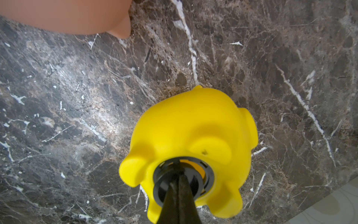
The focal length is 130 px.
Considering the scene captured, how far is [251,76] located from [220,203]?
6.19 inches

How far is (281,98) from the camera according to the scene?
0.197m

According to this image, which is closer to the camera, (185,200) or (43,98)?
(185,200)

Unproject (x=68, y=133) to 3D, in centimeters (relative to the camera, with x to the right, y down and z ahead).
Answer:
(-14.4, 2.7, 16.3)

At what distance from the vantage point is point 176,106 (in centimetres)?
9.7

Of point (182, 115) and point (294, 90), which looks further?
point (294, 90)

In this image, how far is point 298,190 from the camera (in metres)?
0.273

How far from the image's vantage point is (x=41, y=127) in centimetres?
15.6

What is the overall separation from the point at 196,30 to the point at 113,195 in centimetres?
25.7

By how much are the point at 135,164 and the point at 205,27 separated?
158 mm

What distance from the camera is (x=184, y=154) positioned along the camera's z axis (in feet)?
0.273

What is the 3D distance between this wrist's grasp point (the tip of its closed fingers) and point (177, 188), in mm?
17

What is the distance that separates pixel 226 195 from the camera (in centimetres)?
9.4

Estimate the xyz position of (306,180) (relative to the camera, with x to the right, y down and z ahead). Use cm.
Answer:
(27.6, 13.8, 26.8)

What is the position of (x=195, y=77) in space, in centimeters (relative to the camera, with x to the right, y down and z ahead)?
(2.4, -4.2, 16.7)

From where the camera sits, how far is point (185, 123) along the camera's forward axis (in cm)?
8.7

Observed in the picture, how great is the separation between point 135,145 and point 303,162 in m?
0.329

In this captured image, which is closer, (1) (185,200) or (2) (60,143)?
(1) (185,200)

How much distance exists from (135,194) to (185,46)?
225mm

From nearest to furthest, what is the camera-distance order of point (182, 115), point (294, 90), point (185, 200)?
point (185, 200), point (182, 115), point (294, 90)

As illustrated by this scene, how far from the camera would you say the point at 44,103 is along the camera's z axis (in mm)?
148

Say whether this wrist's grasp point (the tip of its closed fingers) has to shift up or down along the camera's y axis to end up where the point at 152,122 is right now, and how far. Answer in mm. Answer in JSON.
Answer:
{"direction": "up", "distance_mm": 43}

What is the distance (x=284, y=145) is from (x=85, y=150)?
1.077 ft

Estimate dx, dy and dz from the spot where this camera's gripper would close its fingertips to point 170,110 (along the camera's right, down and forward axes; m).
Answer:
(-0.007, -0.052, 0.001)

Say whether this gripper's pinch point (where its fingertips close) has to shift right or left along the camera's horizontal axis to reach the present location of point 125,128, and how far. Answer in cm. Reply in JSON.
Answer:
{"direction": "left", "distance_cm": 7.4}

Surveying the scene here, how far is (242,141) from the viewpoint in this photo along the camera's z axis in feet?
0.308

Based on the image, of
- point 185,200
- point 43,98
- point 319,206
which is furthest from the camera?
point 319,206
